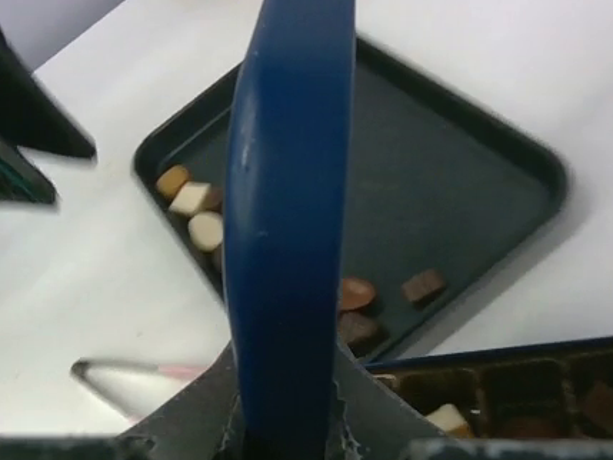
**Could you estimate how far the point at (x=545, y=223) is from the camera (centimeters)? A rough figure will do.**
~40 centimeters

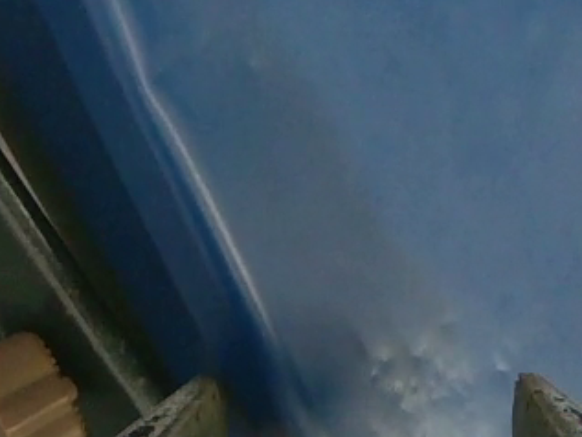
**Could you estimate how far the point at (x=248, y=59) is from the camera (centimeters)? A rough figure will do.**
~13 centimeters

